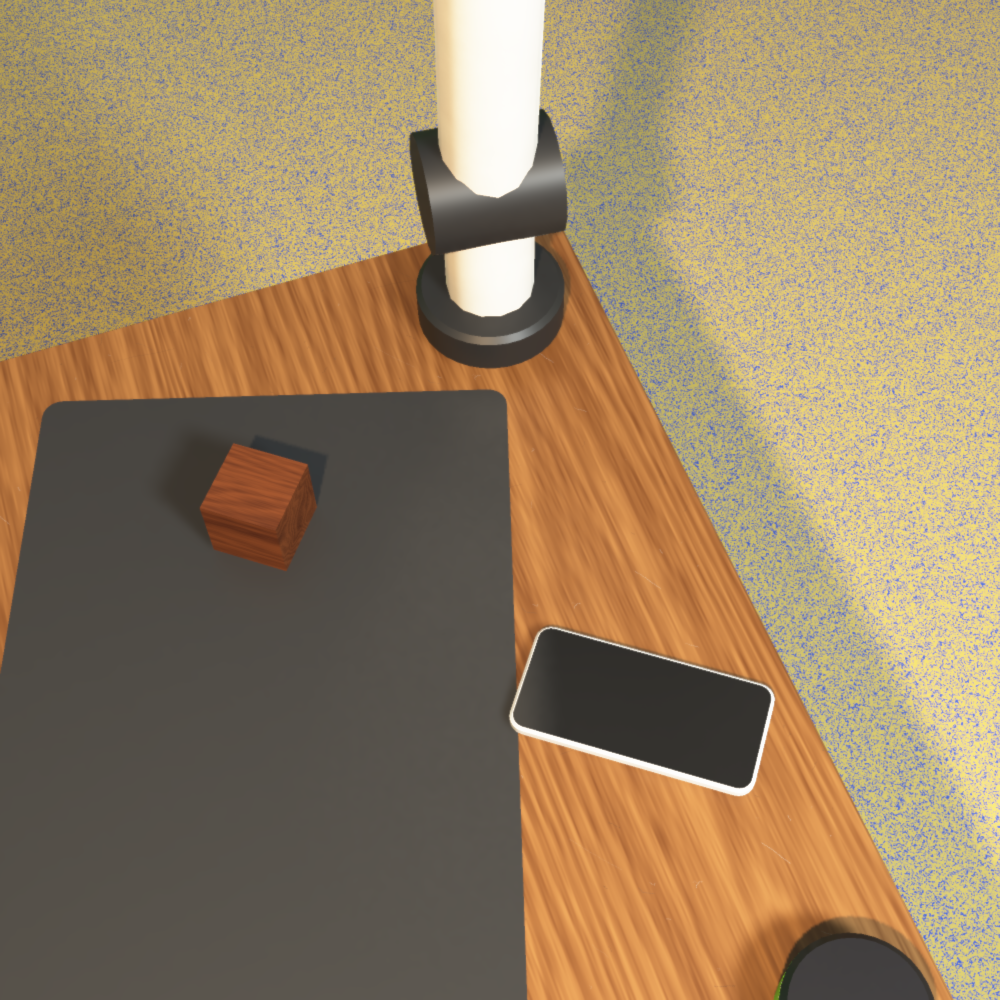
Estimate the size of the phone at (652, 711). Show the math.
True size ~ 15.3 cm
Opposite edges: (522, 675), (763, 743)
Size in the image = sqrt((763 - 522)**2 + (743 - 675)**2) = 250 px
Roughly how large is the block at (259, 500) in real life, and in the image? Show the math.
True size ~ 7.1 cm
Opposite edges: (243, 557), (273, 455)
Size in the image = sqrt((273 - 243)**2 + (557 - 455)**2) = 106 px
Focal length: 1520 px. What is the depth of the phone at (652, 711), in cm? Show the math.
Distance from the camera = focal length * true size / size in the image = 1520 * 15.3 / 250 = 93.0 cm
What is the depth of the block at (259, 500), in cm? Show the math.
Distance from the camera = focal length * true size / size in the image = 1520 * 7.1 / 106 = 101.8 cm
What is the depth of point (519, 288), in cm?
105.7
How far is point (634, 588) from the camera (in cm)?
99.4
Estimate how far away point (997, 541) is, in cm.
195.6
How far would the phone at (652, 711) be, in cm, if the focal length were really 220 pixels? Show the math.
Distance from the camera = focal length * true size / size in the image = 220 * 15.3 / 250 = 13.5 cm
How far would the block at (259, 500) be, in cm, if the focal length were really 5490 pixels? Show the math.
Distance from the camera = focal length * true size / size in the image = 5490 * 7.1 / 106 = 367.7 cm
